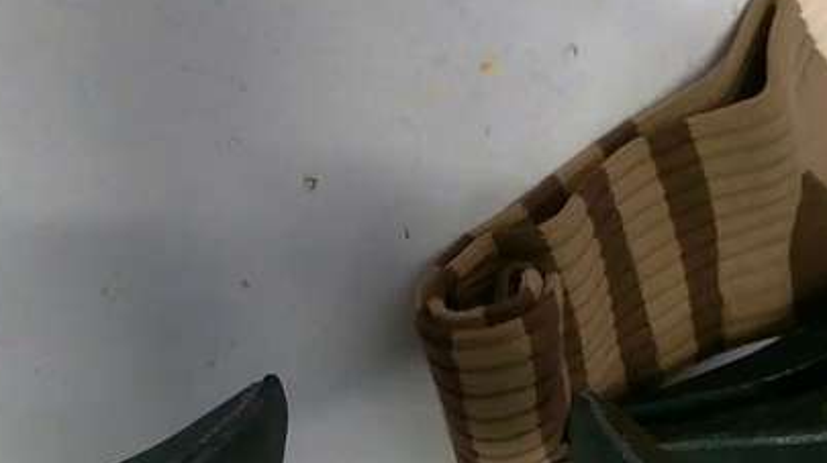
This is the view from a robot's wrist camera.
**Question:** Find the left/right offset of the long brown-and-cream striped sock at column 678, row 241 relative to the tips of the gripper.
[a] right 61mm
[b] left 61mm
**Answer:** [a]

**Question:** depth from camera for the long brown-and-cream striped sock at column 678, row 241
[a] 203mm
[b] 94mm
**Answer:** [a]

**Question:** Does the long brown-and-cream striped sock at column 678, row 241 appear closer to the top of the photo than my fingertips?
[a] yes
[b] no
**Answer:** [a]

